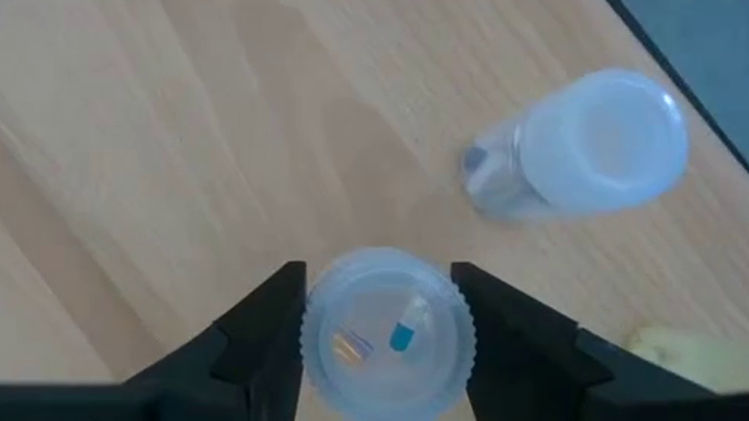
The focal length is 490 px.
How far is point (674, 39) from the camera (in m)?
0.914
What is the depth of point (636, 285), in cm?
16.2
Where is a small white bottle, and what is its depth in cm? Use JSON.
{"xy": [583, 157], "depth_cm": 10.8}
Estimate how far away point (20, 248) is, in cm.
19.8
